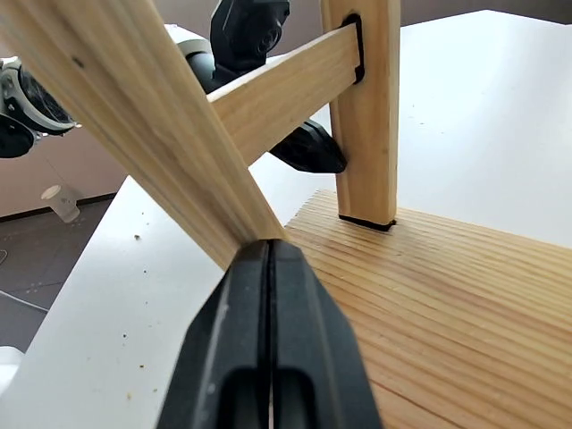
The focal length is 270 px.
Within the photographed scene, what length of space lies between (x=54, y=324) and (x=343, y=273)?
228 mm

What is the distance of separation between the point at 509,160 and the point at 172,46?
0.976ft

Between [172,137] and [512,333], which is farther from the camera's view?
[512,333]

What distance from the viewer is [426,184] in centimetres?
24.6

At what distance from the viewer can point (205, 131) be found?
0.269ft

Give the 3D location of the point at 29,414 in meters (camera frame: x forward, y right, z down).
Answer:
(0.165, -0.156, 0.116)

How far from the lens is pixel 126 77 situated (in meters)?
0.07

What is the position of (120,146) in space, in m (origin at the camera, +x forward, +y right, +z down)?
(0.082, -0.047, -0.025)

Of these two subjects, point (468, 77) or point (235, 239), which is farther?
point (468, 77)

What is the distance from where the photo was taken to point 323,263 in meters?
0.18

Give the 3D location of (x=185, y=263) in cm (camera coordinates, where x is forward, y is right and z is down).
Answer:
(23.5, -7.9, 2.8)

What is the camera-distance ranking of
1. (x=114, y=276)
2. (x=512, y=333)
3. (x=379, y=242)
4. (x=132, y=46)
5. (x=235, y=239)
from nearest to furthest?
(x=132, y=46) → (x=235, y=239) → (x=512, y=333) → (x=379, y=242) → (x=114, y=276)

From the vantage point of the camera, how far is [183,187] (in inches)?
3.48

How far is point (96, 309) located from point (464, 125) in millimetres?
408

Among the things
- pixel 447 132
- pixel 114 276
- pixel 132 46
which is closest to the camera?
pixel 132 46

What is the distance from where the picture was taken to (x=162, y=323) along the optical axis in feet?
0.64

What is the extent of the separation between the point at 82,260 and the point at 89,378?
131 millimetres

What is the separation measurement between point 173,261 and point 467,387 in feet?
0.71

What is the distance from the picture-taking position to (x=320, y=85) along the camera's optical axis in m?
0.13

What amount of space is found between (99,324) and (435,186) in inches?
11.77

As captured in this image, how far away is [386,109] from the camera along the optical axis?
0.489 ft

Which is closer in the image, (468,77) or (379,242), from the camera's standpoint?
(379,242)

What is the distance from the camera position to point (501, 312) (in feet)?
0.46
